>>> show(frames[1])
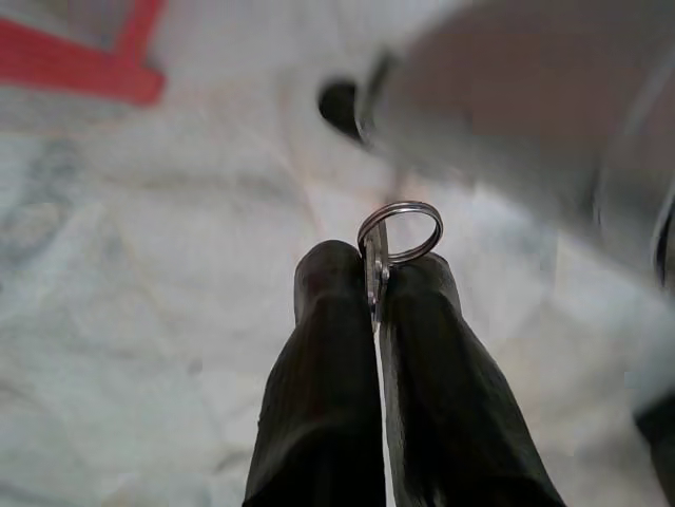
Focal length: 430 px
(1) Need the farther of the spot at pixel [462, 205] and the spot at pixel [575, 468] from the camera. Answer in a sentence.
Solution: Ranking the spot at pixel [462, 205] and the spot at pixel [575, 468] by depth, the farther comes out as the spot at pixel [575, 468].
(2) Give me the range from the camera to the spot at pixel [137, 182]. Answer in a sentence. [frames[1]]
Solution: The distance from the camera to the spot at pixel [137, 182] is 65.4 centimeters.
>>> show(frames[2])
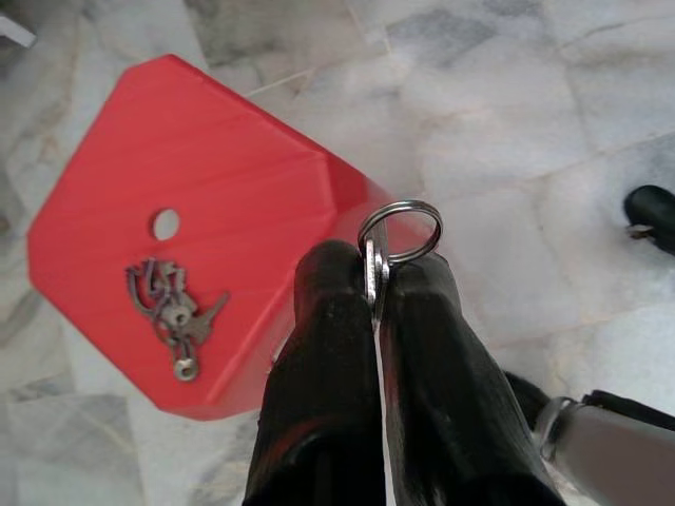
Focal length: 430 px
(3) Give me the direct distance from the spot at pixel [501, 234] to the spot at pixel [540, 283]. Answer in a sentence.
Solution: The spot at pixel [501, 234] and the spot at pixel [540, 283] sit about 10.4 centimeters from each other.
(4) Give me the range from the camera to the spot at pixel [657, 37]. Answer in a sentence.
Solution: From the viewpoint of this photo, the spot at pixel [657, 37] is 70.6 centimeters away.
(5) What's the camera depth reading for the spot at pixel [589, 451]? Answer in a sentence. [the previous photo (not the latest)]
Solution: The estimated depth of the spot at pixel [589, 451] from the camera is 91.5 centimeters.
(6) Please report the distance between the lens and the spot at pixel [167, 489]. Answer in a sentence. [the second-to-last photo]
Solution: The camera sees the spot at pixel [167, 489] at a depth of 94.7 centimeters.
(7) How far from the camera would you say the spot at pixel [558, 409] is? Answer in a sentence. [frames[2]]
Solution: The distance between the lens and the spot at pixel [558, 409] is 51.3 centimeters.
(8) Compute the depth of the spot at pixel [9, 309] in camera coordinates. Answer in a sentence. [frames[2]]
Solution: Judging by eye, the spot at pixel [9, 309] is 101.4 centimeters from the camera.
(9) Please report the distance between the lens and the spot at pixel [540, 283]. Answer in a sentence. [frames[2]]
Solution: Judging by eye, the spot at pixel [540, 283] is 71.3 centimeters from the camera.
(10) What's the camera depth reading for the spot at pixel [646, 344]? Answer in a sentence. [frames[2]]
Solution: In camera coordinates, the spot at pixel [646, 344] has a depth of 66.4 centimeters.
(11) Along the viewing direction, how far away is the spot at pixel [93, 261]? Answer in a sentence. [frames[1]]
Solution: The distance from the camera to the spot at pixel [93, 261] is 71.7 centimeters.
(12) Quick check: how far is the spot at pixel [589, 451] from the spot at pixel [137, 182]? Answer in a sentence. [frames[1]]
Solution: The 3D distance between the spot at pixel [589, 451] and the spot at pixel [137, 182] comes to 103.3 centimeters.
